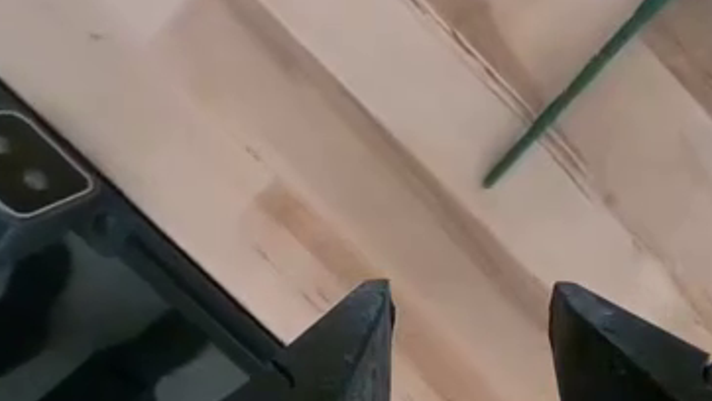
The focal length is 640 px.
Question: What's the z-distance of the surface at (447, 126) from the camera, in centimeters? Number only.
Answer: 23.8

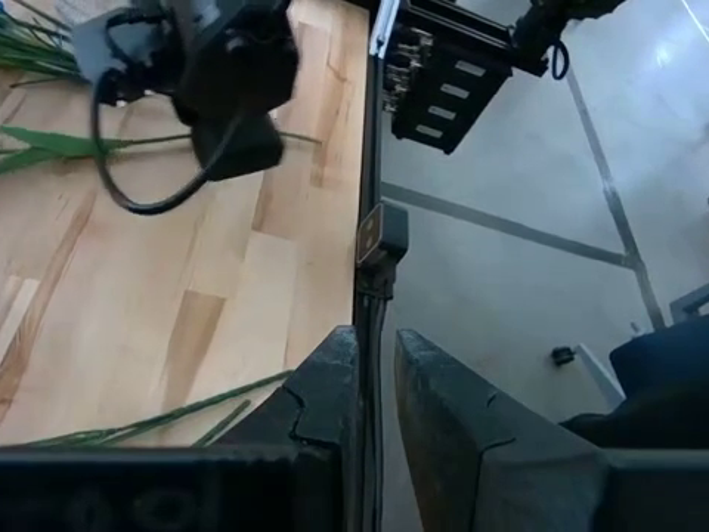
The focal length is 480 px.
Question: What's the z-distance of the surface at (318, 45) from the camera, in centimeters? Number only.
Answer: 59.0

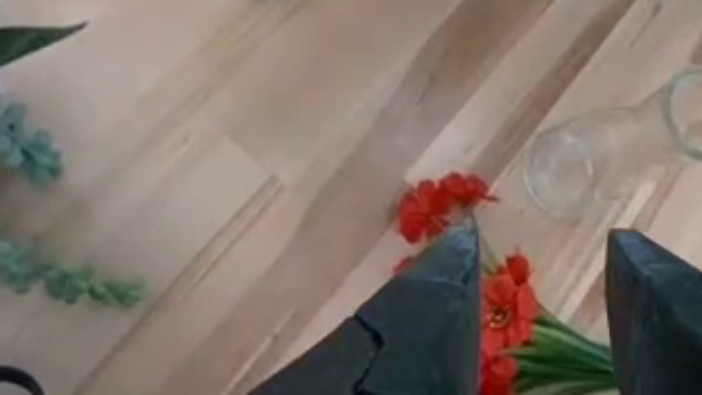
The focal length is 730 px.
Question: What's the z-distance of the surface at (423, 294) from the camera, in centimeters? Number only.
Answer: 8.2

